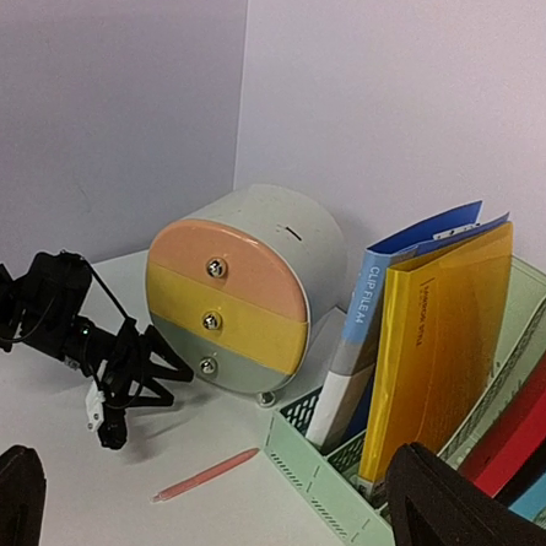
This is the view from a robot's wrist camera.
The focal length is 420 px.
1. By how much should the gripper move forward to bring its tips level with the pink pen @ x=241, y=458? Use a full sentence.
To be level with the pink pen @ x=241, y=458, the gripper must still advance 261 millimetres.
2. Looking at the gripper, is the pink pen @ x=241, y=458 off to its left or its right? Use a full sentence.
To center on the pink pen @ x=241, y=458, the arm must translate right.
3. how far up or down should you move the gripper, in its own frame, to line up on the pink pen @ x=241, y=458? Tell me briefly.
It's 344 millimetres down in the gripper's frame.
